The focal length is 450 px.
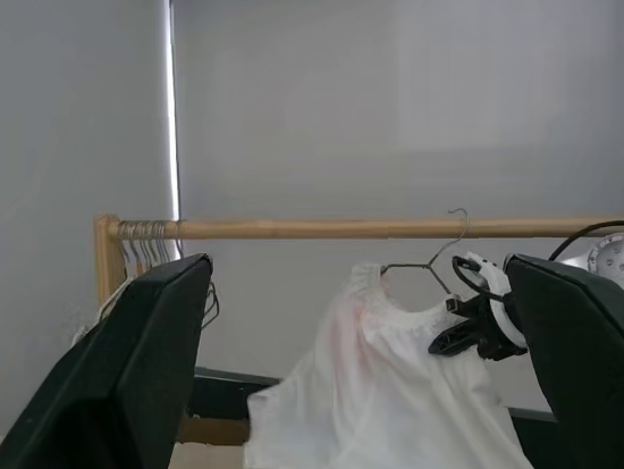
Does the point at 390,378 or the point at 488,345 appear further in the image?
the point at 390,378

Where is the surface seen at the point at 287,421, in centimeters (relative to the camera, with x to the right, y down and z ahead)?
(-3.3, 24.9, 58.4)

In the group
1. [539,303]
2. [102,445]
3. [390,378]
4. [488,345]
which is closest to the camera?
[102,445]

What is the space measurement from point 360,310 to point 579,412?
0.49m

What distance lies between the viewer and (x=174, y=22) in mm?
1118

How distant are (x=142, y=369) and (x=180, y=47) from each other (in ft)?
3.96

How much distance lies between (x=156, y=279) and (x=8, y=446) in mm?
32

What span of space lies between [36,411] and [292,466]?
0.56 metres

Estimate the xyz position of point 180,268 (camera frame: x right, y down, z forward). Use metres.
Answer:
(-0.026, 0.007, 0.089)

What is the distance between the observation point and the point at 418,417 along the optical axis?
500 millimetres

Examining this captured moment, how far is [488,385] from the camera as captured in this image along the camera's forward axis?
47.5 cm

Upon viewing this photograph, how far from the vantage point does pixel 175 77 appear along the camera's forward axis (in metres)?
1.14

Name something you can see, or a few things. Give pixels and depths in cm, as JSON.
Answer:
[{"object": "wooden rail", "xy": [407, 228], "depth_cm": 65.0}]

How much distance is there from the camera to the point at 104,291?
64.3 centimetres

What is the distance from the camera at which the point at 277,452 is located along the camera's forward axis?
56.8cm

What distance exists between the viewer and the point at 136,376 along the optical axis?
0.07 meters

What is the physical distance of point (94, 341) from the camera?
6.6cm

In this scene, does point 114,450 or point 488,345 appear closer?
point 114,450
